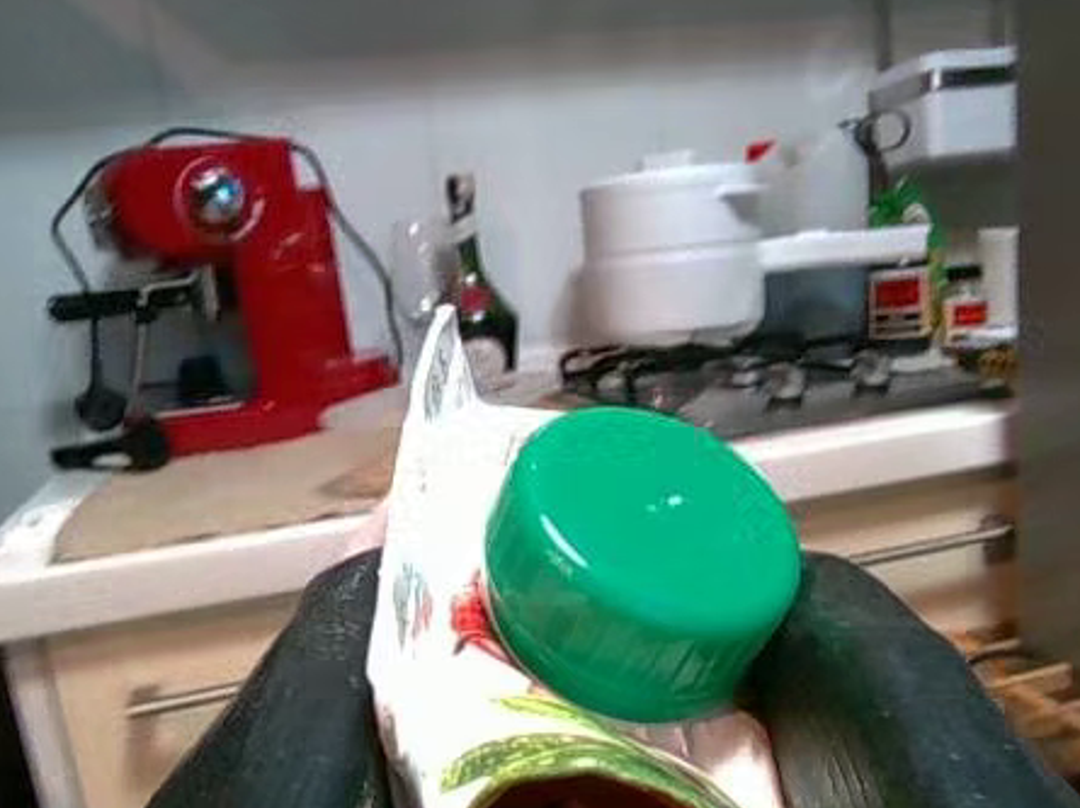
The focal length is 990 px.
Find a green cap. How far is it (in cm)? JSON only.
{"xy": [641, 559], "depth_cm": 7.8}
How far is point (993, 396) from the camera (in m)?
0.801
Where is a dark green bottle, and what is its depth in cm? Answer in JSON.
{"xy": [486, 321], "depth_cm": 108.1}
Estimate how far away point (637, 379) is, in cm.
91.3
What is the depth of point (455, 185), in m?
1.071
